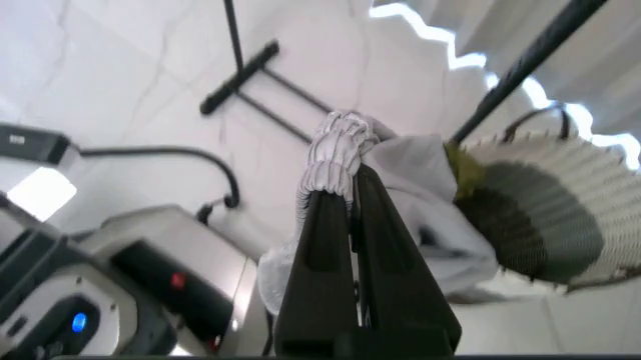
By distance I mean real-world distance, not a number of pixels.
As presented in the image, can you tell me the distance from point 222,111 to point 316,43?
486 millimetres

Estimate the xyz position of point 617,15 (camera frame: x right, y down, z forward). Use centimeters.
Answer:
(89.9, -49.5, 95.3)

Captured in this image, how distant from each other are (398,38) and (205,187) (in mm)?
986

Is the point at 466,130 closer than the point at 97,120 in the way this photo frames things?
Yes

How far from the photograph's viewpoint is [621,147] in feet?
4.00

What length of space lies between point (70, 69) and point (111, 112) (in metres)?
0.24

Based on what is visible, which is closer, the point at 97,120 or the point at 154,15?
the point at 97,120

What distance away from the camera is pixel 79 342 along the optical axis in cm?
40.3

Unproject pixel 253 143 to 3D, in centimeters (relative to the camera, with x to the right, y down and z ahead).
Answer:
(-21.5, -12.6, 109.8)

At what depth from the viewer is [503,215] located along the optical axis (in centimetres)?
96.2

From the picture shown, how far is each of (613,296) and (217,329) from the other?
1.19 metres

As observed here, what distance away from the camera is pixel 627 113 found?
1110 mm

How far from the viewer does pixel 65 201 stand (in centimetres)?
95.1

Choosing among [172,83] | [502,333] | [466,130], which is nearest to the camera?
[466,130]

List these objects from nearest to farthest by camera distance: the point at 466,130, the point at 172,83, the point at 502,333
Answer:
the point at 466,130 < the point at 502,333 < the point at 172,83

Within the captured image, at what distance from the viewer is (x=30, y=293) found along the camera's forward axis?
0.41 meters

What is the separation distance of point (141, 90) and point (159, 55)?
0.17m

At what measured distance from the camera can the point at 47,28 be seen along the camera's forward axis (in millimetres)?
1187

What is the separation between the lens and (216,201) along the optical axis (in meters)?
1.00

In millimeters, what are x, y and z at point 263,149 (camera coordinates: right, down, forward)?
(-180, -105, 1094)

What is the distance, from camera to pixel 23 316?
1.300ft

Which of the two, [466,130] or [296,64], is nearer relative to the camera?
[466,130]

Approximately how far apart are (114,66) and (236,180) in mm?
641
